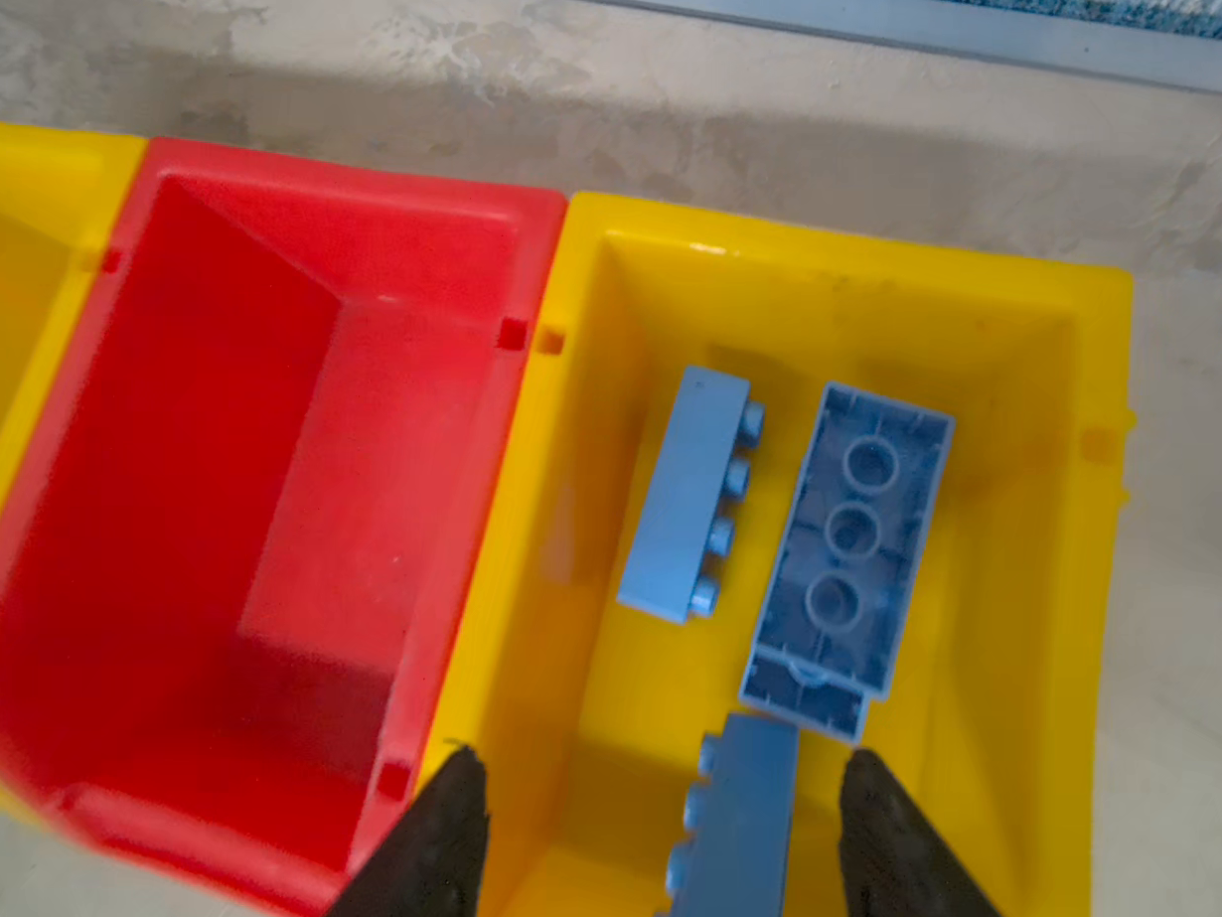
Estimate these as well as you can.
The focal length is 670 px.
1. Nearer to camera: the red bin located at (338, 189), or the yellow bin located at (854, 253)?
yellow bin
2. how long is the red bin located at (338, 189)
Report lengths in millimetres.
188
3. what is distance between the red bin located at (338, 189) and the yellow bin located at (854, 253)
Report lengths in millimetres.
127
